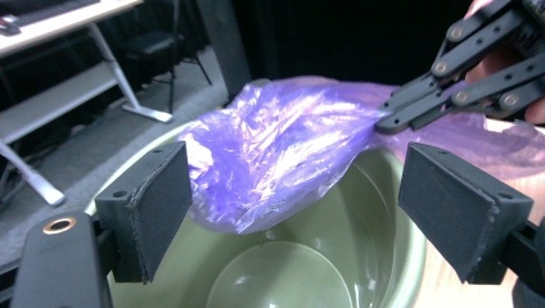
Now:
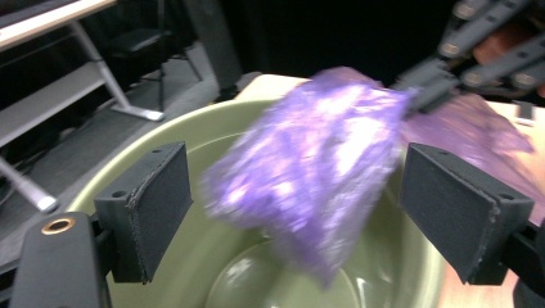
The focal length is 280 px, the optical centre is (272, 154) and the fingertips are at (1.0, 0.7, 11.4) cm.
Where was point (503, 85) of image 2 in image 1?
[492, 104]
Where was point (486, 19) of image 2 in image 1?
[473, 42]
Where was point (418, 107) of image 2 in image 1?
[407, 121]
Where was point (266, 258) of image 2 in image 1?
[266, 258]
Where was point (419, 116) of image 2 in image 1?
[408, 129]
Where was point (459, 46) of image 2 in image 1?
[447, 67]
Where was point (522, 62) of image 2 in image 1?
[508, 84]
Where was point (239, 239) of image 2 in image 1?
[240, 239]
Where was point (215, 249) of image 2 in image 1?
[218, 248]
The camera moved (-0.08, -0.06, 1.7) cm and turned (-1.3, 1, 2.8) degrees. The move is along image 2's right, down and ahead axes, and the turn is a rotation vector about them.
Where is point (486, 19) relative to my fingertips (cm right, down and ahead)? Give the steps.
Same point in image 1: (473, 42)
Lens distortion: small
Without the rotation = (473, 42) rotated by (1.3, -1, -2.8) degrees = (462, 26)
Disparity in x = 462 − 486 = -24 px
Pixels from centre = 462 − 272 = 190 px
Depth = (focal length × move right − pixels from centre × move ahead) / disparity = (280 × (-0.08) − 190 × 1.7) / (-24) = (-22.4 − 323) / (-24) = -345.4 / (-24) = 14.4 cm
Right of the camera = (x − centre x) × depth / focal length = (486 − 272) × 14.4 / 280 = 11.0 cm
Down from the camera = (y − centre y) × depth / focal length = (19 − 154) × 14.4 / 280 = -6.9 cm
Offset = (right, down, depth) − fingertips = (11.0, -6.9, 14.4) − (1.0, 0.7, 11.4) = (10.0, -7.6, 3.0) cm
Between the fingers? no
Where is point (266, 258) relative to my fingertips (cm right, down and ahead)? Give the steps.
Same point in image 1: (266, 258)
Lens distortion: small
Without the rotation = (266, 258) rotated by (1.3, -1, -2.8) degrees = (266, 251)
Disparity in y = 251 − 258 = -7 px, too small to triangulate
Estimated depth ≈ 34.0 cm
Right of the camera ≈ -0.7 cm
Down from the camera ≈ 12.8 cm
Offset = (right, down, depth) − fingertips = (-0.7, 12.8, 34.0) − (1.0, 0.7, 11.4) = (-1.7, 12.1, 22.6) cm
Between the fingers? no
